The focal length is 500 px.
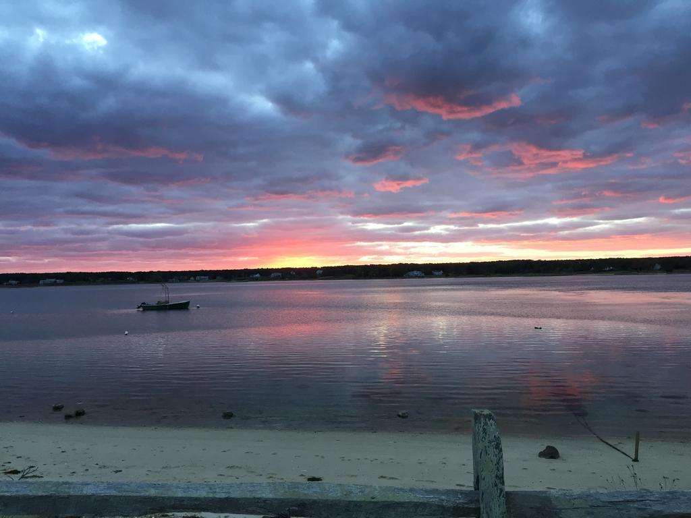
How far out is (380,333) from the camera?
46.5 metres

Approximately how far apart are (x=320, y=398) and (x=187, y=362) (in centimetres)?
1424

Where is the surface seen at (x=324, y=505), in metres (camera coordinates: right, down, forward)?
(-0.19, 2.17, 4.42)

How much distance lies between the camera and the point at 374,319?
63.3m

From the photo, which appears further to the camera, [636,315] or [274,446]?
[636,315]

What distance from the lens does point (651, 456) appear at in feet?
42.0

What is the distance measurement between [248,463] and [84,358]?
27.2 meters

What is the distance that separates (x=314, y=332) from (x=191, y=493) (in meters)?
44.6

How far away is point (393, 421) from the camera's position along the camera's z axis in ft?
55.8

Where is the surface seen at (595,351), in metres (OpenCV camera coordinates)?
(16.27, 6.04, 32.75)

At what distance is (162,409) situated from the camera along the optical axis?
19531 millimetres

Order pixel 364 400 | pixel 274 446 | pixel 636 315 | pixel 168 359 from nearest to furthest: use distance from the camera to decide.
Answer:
1. pixel 274 446
2. pixel 364 400
3. pixel 168 359
4. pixel 636 315

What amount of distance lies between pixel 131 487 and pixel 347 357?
1111 inches

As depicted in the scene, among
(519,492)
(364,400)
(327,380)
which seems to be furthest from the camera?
(327,380)

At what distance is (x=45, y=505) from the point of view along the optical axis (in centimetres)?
441

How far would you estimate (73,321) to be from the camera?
69.9 meters

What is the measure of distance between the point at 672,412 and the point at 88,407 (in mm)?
21920

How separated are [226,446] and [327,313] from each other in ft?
198

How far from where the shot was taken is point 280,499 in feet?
14.3

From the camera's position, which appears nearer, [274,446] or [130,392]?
[274,446]

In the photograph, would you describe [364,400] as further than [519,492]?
Yes

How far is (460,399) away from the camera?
65.8ft

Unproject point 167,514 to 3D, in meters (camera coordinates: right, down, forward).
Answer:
(-2.51, 3.62, 7.11)
